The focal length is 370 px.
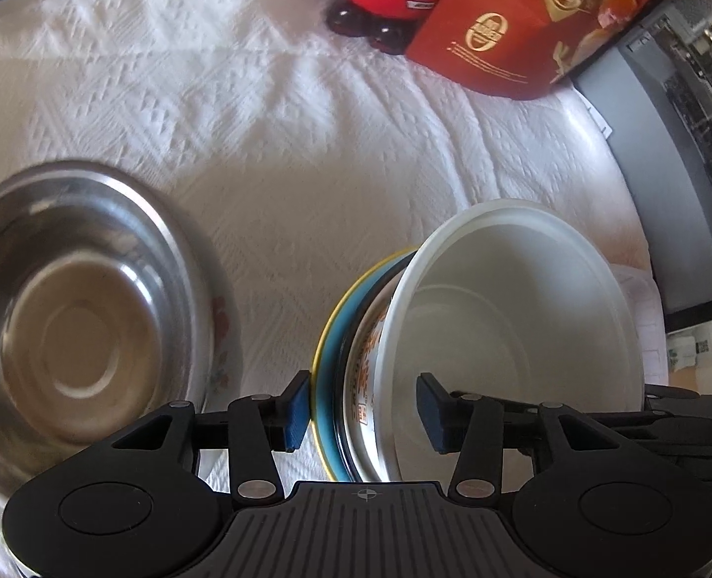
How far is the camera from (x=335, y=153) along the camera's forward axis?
25.5cm

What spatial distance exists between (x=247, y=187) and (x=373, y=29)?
8.44 inches

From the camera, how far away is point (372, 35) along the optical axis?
0.301m

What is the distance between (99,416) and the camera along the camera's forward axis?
15.8 cm

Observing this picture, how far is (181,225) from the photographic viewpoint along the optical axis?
155 millimetres

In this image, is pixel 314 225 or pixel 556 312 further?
pixel 314 225

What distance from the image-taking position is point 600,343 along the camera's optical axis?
0.157 m

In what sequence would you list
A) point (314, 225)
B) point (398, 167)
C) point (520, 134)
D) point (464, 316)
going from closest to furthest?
point (464, 316) < point (314, 225) < point (398, 167) < point (520, 134)

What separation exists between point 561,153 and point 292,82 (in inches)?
11.56

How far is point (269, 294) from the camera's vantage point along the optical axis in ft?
0.701

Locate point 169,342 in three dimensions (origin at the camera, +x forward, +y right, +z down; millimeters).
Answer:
(176, -97, 28)

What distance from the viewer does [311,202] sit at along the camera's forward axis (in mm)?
239

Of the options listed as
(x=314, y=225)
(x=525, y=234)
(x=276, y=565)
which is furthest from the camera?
(x=314, y=225)

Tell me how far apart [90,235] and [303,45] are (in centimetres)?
23.2

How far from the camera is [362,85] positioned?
0.281m

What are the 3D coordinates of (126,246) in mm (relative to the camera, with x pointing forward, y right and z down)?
(170, -122, -23)

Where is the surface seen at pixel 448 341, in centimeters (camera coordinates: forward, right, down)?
(17.7, 4.5, 2.5)

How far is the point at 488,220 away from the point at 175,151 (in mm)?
201

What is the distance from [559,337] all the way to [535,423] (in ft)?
0.356

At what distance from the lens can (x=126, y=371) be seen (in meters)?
0.172

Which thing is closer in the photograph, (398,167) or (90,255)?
(90,255)

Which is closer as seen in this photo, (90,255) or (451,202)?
(90,255)
